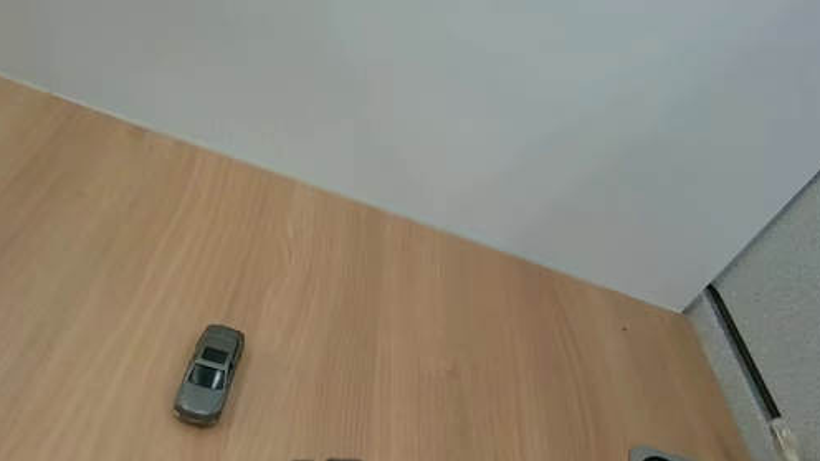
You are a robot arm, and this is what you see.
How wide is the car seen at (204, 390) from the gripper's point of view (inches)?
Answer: 1.0
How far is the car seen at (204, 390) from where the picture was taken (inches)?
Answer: 14.0
